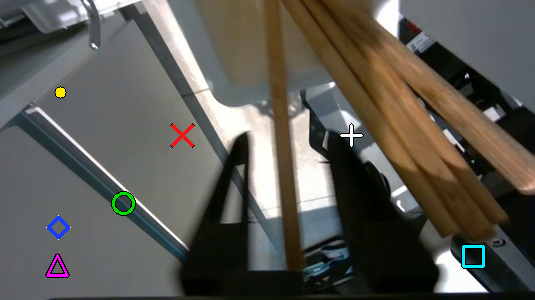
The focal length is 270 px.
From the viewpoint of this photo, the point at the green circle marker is 39.7 centimetres away.
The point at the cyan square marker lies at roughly 27.0 centimetres from the camera.
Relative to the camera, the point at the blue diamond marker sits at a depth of 30.2 centimetres.
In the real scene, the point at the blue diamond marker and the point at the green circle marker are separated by 9.8 centimetres, point to point.
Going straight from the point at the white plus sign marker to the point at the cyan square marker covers 34.5 centimetres.
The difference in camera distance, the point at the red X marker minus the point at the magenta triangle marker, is 32.9 centimetres.
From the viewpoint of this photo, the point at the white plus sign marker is 58.2 centimetres away.
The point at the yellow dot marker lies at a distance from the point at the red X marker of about 27.9 centimetres.
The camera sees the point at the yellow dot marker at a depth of 35.5 centimetres.
